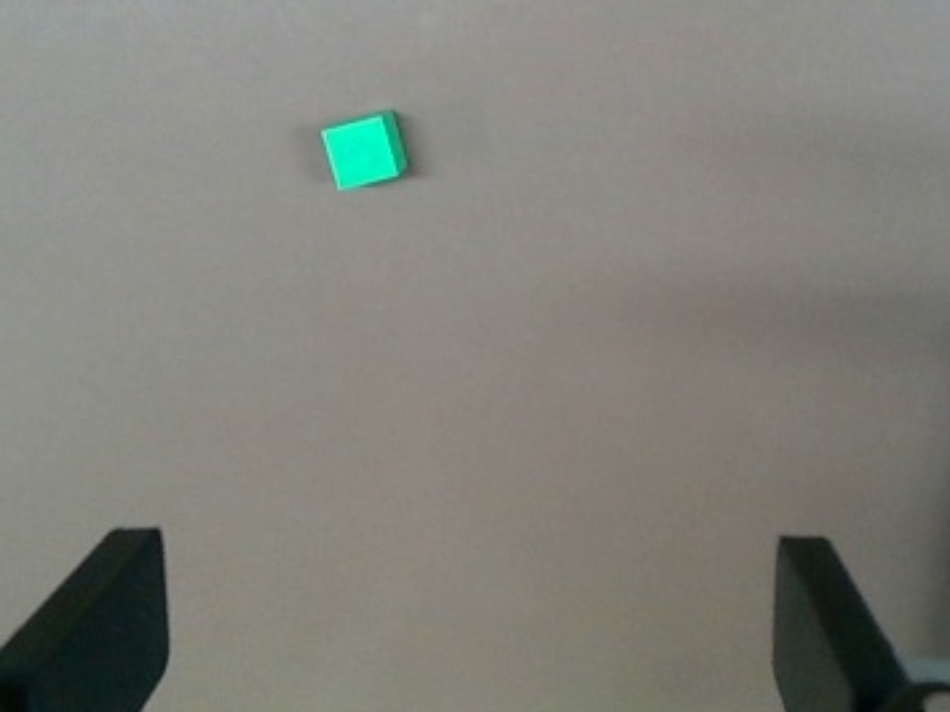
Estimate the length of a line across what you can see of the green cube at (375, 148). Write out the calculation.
True span ≈ 4.2 cm
Endpoints: (329, 160), (402, 142)
Apparent span = √((402 − 329)² + (160 − 142)²) = 75 px
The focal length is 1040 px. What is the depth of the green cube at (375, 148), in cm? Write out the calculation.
Depth = focal length × true span ÷ apparent span = 1040 × 4.2 ÷ 75 = 58.2 cm
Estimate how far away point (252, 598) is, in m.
0.668
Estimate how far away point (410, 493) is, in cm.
64.9
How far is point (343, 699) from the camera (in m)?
0.679
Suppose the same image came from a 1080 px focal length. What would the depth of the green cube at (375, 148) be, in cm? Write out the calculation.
Depth = focal length × true span ÷ apparent span = 1080 × 4.2 ÷ 75 = 60.5 cm
